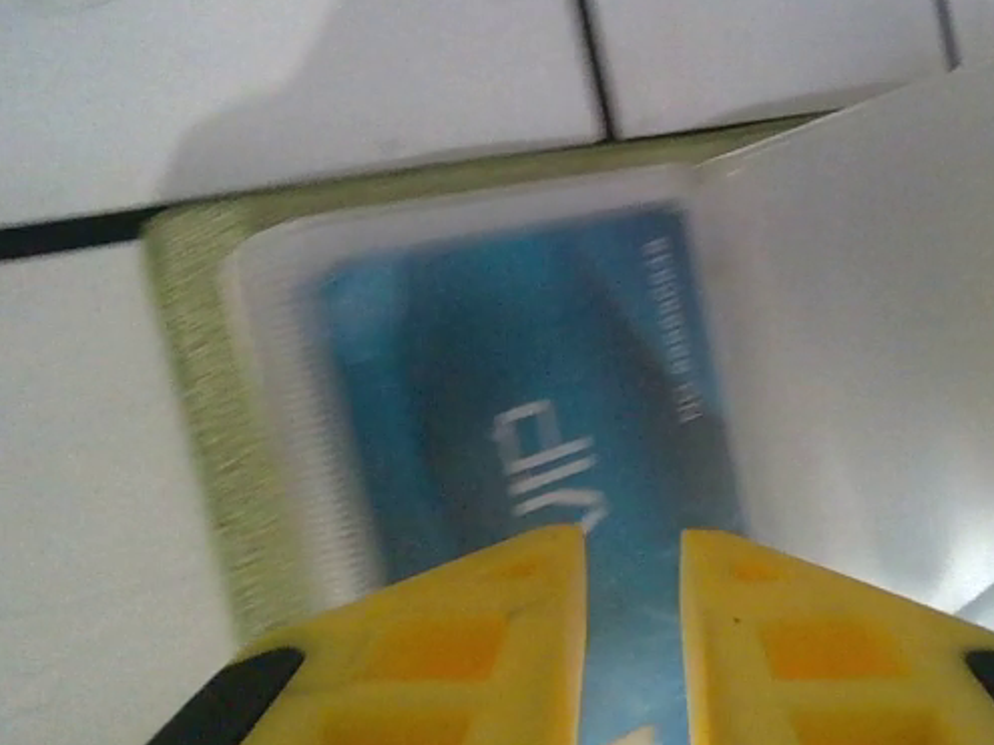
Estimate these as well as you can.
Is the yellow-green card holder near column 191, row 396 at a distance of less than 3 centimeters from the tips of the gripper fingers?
no
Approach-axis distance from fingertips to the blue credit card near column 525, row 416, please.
1.6 centimeters
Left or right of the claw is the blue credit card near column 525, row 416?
left
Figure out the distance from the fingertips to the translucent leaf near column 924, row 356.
7.8 centimeters
